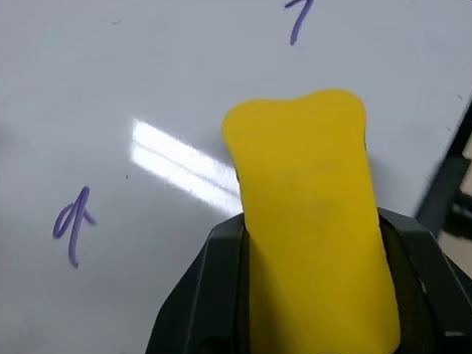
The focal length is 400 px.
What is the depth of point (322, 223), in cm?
8.9
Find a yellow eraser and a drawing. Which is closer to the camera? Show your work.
Yellow eraser: at (322, 294), depth ≈ 8.4 cm
Drawing: at (73, 211), depth ≈ 12.6 cm
Depths: 8.4 < 12.6
Answer: yellow eraser
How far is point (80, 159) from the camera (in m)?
0.133
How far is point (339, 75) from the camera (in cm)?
13.2
